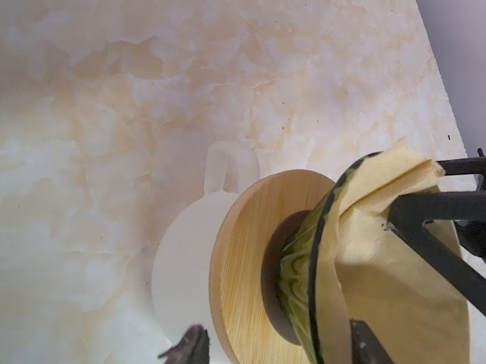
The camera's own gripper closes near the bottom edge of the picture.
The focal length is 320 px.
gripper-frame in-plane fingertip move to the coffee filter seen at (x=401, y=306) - Right: 6.0 centimeters, down: 3.5 centimeters.
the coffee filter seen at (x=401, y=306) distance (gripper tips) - 8.1 centimeters.
